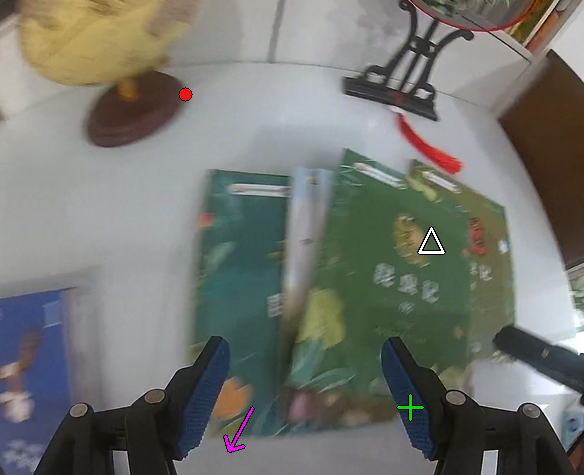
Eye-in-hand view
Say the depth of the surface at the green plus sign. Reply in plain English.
Depth: 7.2 centimeters.
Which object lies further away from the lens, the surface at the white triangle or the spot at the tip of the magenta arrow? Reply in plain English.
Looks like the surface at the white triangle.
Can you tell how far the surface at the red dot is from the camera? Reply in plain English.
It's about 30.4 centimeters away.
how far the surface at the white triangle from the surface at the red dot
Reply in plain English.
Approximately 32.9 centimeters.
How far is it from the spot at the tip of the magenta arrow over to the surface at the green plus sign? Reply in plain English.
Just about 15.2 centimeters.
